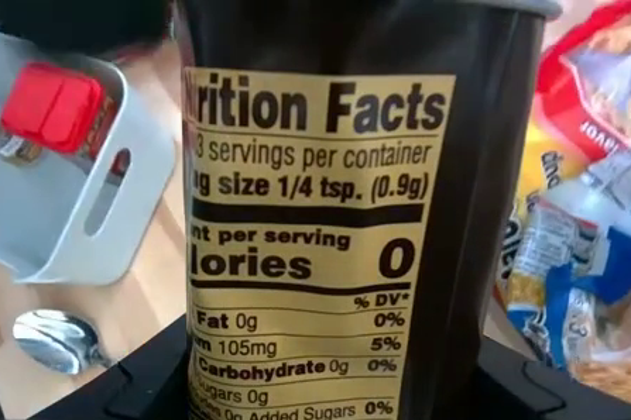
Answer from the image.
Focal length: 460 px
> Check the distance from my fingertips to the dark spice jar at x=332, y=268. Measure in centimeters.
That's about 5.3cm.
